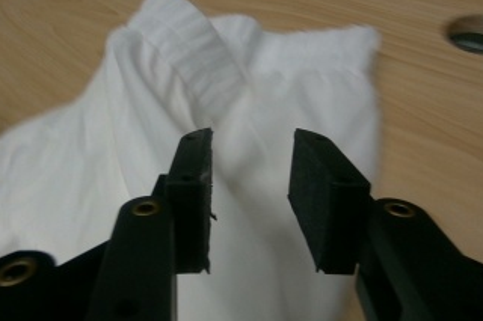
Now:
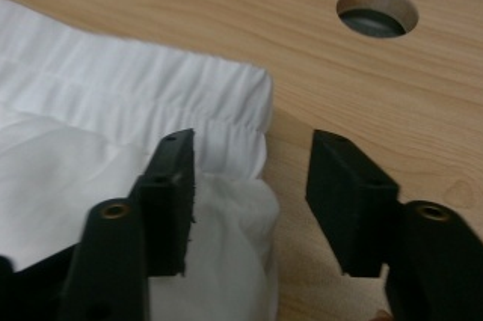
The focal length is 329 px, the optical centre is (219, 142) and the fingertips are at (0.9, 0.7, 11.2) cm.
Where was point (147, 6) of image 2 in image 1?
[283, 28]
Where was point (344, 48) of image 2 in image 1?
[451, 62]
